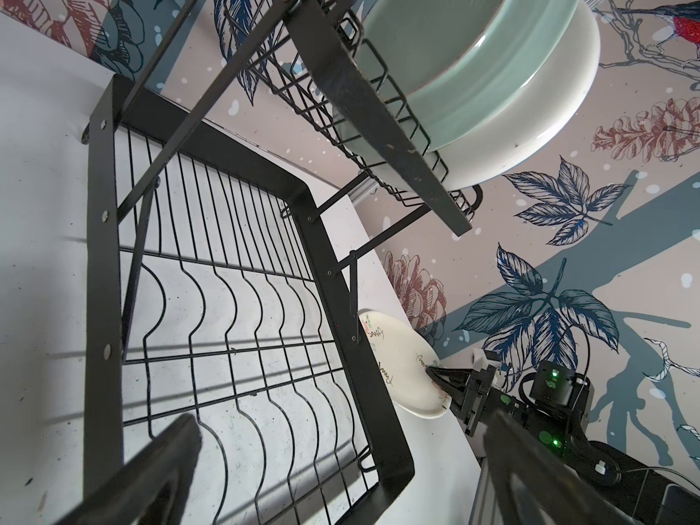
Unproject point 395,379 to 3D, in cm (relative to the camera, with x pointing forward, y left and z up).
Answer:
(50.5, -7.5, -18.4)

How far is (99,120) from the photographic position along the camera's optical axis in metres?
0.26

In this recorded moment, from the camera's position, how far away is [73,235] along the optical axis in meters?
0.23

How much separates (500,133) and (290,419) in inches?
12.07

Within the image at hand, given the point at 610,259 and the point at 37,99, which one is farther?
the point at 610,259

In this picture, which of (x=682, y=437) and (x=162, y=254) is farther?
(x=682, y=437)

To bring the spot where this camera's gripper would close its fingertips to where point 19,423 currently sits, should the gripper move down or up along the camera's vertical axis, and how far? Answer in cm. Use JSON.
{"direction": "down", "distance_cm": 3.8}

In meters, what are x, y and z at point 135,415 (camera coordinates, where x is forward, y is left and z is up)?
(0.208, 0.153, -0.102)

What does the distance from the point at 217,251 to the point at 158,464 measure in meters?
0.28

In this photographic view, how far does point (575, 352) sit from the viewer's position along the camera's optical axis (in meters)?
0.63

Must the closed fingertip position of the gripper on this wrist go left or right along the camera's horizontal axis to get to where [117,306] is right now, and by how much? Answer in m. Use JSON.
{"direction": "left", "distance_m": 0.135}

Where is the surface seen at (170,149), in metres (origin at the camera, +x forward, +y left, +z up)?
(0.176, 0.110, 0.065)

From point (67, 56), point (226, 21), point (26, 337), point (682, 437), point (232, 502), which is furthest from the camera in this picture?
point (682, 437)

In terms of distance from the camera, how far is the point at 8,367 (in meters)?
0.17

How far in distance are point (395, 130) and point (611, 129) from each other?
0.71 meters

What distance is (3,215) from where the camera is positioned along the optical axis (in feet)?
0.67

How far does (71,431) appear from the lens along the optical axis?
18.1 centimetres

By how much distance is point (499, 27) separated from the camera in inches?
7.02

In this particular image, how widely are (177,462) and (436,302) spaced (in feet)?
2.47

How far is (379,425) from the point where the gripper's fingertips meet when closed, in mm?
305

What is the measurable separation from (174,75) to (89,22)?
10.5cm

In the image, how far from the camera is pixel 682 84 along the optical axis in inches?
22.22

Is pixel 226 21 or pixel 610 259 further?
pixel 610 259

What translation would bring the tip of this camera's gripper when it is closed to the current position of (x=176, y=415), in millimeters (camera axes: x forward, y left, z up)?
(131, 130, -62)

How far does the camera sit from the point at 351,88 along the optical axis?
128 millimetres

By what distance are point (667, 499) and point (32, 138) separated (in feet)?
2.34

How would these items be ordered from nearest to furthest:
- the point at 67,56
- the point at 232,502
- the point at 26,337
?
the point at 26,337, the point at 232,502, the point at 67,56
